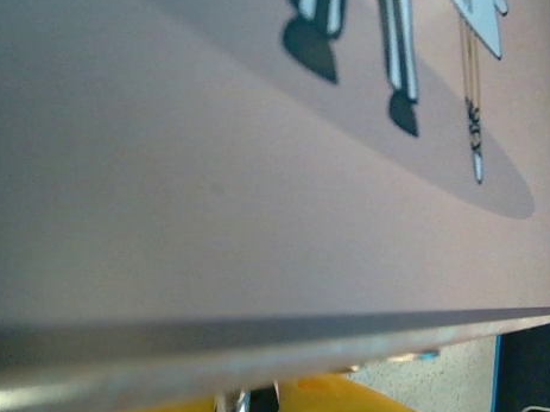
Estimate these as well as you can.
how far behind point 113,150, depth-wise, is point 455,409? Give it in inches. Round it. approximately 15 inches
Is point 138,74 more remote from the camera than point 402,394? no
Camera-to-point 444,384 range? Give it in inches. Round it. approximately 16 inches
